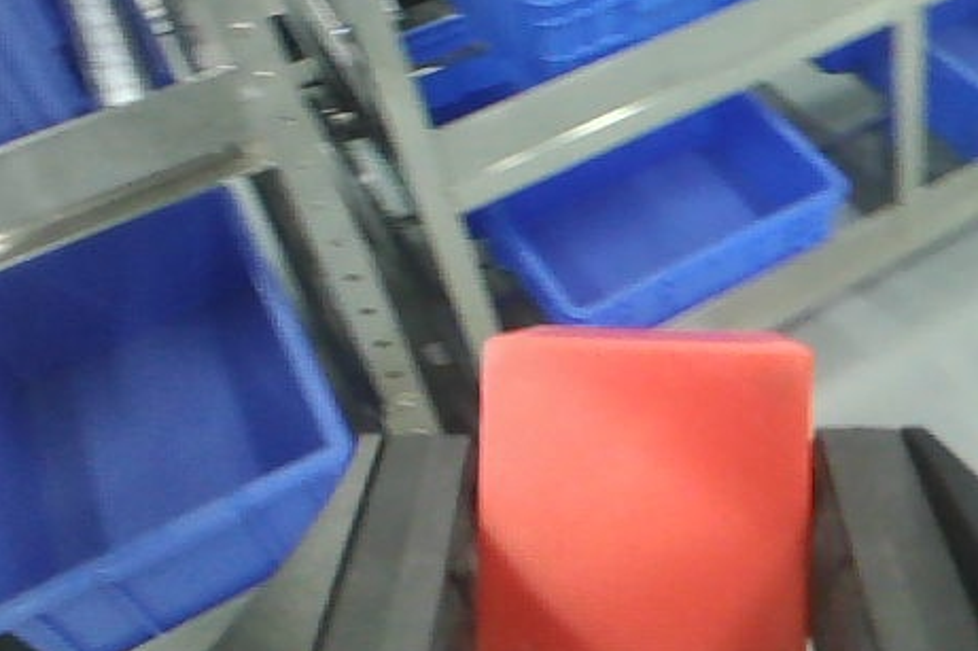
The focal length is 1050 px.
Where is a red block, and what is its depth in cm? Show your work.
Location: (648, 454)
Edge pixels: (481, 502), (810, 511)
Apparent size = sqrt((810 - 481)^2 + (511 - 502)^2) = 329 px
Actual size ≈ 3.4 cm
Depth = focal length * actual size / apparent size = 1050 * 3.4 / 329 = 10.9 cm
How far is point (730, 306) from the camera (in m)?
1.397
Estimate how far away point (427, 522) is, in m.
0.100
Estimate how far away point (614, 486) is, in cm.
10.9
